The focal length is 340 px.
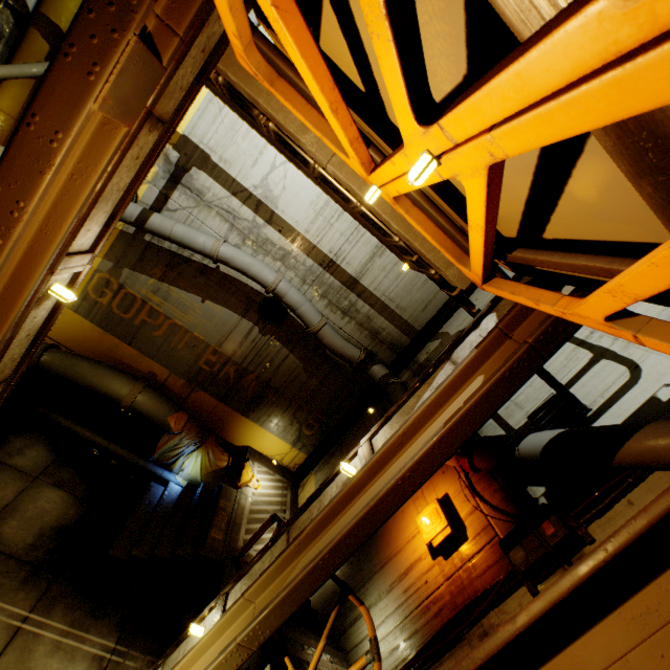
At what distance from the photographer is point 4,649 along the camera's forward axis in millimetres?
5008

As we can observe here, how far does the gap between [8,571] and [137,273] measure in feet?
21.3

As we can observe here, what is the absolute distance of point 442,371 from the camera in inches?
148

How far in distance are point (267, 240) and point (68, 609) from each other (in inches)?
331

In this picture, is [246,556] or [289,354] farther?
[289,354]

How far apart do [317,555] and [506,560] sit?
2.99 metres

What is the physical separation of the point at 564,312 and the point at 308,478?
1010 centimetres

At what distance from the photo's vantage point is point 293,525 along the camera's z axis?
14.2ft

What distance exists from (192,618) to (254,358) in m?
5.99

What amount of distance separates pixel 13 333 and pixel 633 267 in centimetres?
411

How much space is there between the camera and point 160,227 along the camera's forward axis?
7473 millimetres

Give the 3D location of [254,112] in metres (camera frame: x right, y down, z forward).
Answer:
(-0.80, -2.23, 3.36)

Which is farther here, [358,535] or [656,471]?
[656,471]

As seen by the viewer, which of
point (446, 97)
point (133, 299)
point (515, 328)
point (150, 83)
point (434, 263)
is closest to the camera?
point (446, 97)

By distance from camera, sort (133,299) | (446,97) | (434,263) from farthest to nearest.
(133,299) → (434,263) → (446,97)

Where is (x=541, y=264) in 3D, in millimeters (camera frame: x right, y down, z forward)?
(1204, -411, 1950)

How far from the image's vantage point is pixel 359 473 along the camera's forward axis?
11.2 feet

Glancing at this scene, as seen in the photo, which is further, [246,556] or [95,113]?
[246,556]

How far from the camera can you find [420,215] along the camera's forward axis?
2.53 m

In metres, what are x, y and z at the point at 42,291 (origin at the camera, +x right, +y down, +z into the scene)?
(-2.44, -0.36, 2.80)

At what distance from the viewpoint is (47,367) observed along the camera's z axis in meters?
8.14

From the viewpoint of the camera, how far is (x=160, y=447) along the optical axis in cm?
898

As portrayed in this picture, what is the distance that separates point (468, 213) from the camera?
162cm
